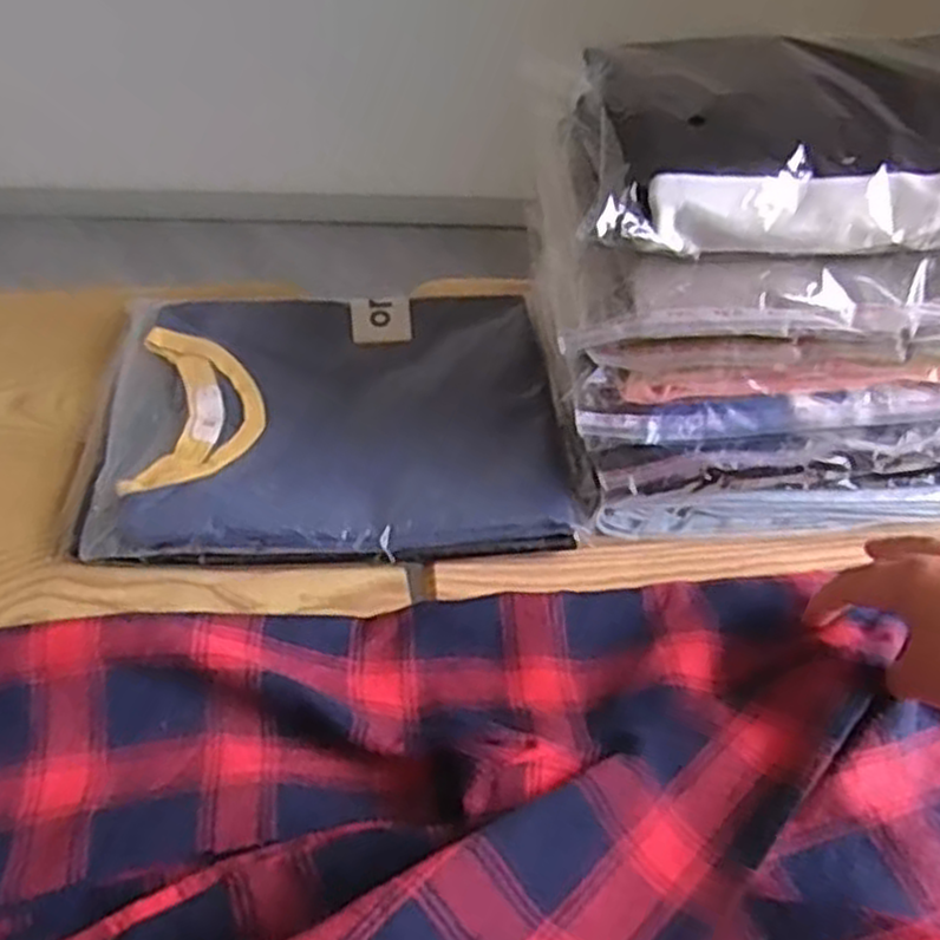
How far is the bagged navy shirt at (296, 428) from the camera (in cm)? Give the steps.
Opposite edges: (79, 514), (577, 505)
Physical span ≈ 30.2 cm
Apparent span = √((577 − 79)² + (514 − 505)²) = 498 px
Focal length ≈ 890 px
Depth = focal length × physical span / apparent span = 890 × 30.2 / 498 = 54.0 cm
